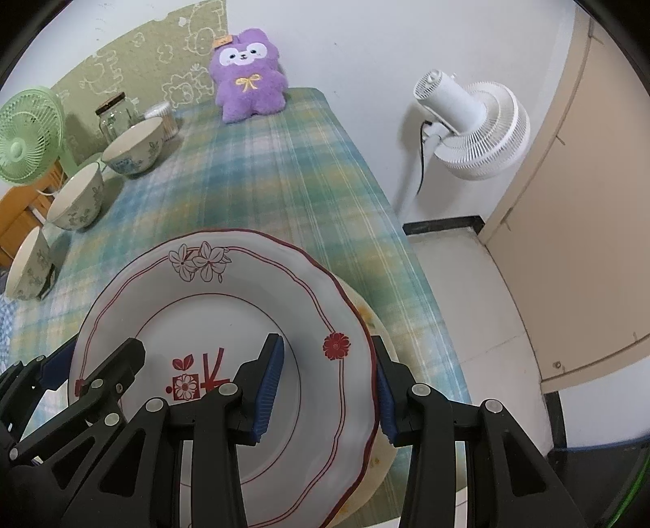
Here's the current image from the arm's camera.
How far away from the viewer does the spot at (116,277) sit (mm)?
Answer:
~122 mm.
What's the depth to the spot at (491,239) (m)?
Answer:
~1.046 m.
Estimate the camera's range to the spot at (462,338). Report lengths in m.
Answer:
~0.896 m.
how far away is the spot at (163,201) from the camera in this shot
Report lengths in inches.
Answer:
~10.8 in.
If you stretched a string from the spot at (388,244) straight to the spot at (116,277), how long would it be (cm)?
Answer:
~22.7 cm.
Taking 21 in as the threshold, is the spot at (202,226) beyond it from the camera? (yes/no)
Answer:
No.
